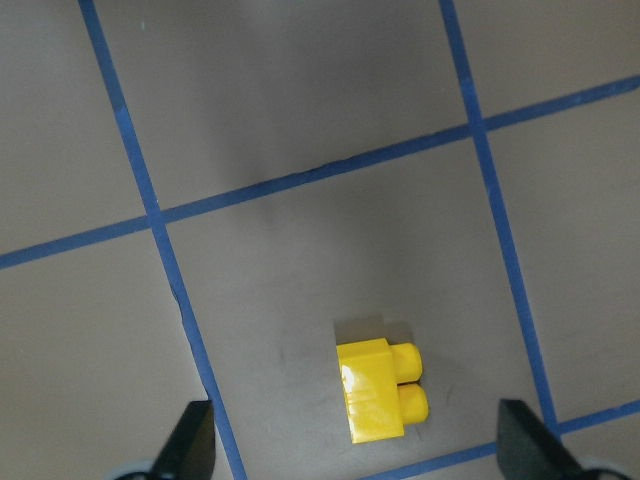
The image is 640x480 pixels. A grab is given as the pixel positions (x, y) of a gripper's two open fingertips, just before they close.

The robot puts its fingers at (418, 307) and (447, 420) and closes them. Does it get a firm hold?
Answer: No

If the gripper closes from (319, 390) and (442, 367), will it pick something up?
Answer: Yes

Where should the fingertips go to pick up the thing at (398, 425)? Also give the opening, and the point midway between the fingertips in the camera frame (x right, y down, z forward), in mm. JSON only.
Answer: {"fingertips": [[327, 387], [435, 370]], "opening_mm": 74, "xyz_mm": [39, 95, 315]}

